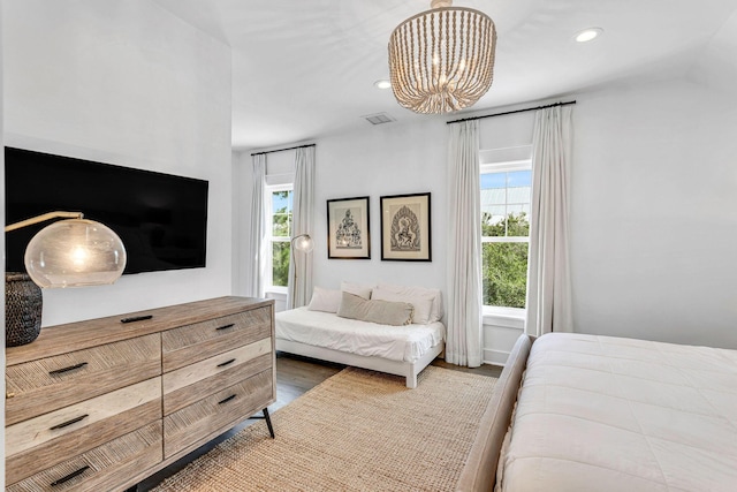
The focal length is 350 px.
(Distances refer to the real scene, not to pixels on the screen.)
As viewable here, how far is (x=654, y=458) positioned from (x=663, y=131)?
3.12 metres

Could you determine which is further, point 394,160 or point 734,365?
point 394,160

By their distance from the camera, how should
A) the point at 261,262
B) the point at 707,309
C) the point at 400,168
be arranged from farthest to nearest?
1. the point at 261,262
2. the point at 400,168
3. the point at 707,309

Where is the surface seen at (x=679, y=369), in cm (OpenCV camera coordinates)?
(174, 69, 194)

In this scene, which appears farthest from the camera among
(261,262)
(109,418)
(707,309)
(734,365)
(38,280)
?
(261,262)

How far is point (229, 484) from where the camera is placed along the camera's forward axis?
200cm

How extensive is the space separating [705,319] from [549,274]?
1.25 meters

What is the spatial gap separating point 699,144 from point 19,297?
15.5ft

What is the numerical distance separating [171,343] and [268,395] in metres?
0.87

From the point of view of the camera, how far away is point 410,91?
183 cm

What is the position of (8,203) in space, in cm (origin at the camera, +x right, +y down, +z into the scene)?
(-162, -19, 157)

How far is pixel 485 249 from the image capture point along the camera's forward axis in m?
4.05

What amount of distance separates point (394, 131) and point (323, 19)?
220 cm

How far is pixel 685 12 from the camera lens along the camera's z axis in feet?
7.22

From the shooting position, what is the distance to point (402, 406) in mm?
2943

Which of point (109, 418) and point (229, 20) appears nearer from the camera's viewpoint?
point (109, 418)

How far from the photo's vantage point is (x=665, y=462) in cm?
118

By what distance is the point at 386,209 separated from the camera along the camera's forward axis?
443cm

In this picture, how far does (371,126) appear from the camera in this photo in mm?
4414

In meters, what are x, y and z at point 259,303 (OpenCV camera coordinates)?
(-0.75, 0.40, 2.39)

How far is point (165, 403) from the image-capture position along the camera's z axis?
6.00 feet

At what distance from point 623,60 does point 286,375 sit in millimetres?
4136

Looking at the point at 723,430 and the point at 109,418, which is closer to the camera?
the point at 723,430
